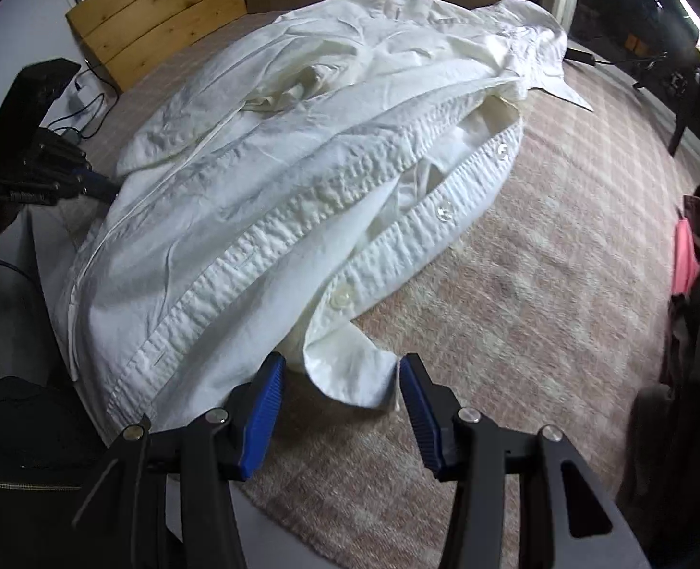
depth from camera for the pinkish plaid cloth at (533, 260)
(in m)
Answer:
0.162 meters
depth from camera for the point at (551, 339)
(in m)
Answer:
0.145 meters
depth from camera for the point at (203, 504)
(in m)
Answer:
0.039 meters
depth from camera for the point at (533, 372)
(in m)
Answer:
0.139 meters
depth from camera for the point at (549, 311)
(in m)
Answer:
0.151 meters
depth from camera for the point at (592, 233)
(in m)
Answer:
0.164 meters
